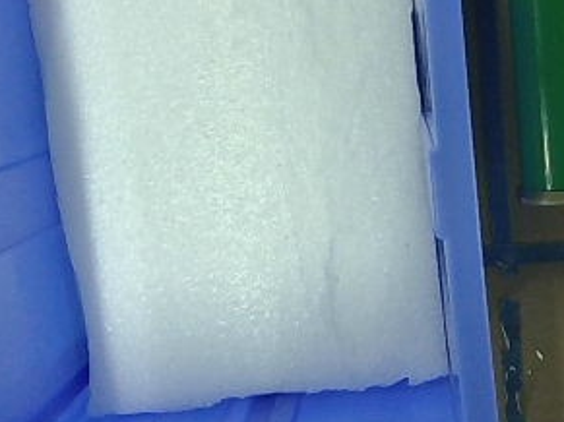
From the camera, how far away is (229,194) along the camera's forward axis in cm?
40.4

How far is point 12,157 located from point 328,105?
0.134 m

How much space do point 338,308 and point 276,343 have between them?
0.032 metres

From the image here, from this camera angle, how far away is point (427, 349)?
1.338ft

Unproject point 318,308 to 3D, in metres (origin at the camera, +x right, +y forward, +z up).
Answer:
(0.017, 0.410, -0.044)

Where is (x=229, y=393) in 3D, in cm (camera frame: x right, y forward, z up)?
(-2.3, 42.1, -8.2)

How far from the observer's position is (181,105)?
40.0 centimetres

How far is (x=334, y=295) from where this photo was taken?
16.07 inches

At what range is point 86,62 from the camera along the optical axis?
0.402 meters

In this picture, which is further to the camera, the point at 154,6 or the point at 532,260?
the point at 532,260

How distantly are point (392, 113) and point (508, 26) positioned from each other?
64 millimetres

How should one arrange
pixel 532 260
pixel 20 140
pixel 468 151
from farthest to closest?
pixel 532 260 → pixel 20 140 → pixel 468 151

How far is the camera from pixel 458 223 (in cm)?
29.0

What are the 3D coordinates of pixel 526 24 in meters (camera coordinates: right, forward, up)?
(0.095, 0.338, 0.072)

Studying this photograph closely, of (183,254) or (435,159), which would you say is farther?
(183,254)

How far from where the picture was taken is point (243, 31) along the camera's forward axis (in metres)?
0.390

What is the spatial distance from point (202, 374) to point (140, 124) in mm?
117

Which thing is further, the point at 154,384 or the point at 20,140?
the point at 154,384

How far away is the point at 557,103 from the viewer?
0.339m

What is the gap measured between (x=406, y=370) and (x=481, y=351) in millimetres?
117

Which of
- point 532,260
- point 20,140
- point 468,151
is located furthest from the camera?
point 532,260

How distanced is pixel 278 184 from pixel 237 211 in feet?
0.073

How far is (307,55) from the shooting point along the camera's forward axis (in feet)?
1.274
